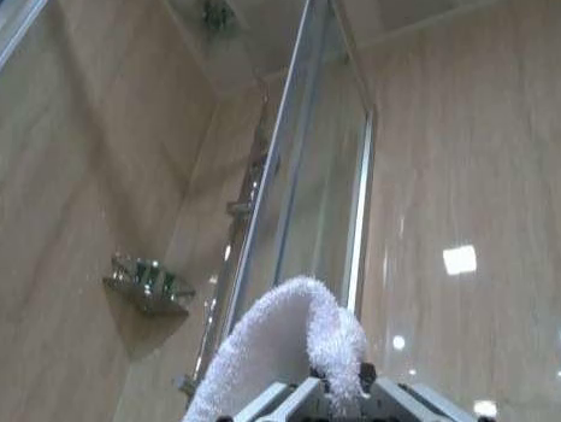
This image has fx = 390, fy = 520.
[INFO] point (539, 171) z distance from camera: 1.025 m.
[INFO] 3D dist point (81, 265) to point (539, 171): 1.428 m.
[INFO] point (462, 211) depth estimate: 1.086 m.
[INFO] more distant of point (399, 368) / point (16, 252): Point (16, 252).
